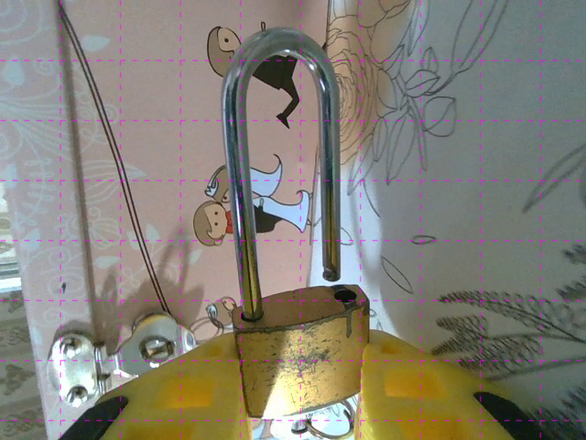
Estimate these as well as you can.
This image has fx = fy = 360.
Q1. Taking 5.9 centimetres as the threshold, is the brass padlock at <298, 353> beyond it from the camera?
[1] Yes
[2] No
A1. [1]

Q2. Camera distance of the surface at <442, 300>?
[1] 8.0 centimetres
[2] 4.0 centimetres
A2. [1]

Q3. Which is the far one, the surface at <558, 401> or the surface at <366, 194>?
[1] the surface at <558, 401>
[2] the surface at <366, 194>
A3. [2]

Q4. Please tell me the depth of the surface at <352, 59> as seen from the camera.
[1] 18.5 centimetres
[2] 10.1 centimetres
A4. [2]

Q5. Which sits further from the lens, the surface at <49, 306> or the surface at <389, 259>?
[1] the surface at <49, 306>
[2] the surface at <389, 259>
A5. [1]

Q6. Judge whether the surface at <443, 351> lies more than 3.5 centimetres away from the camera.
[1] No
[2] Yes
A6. [2]

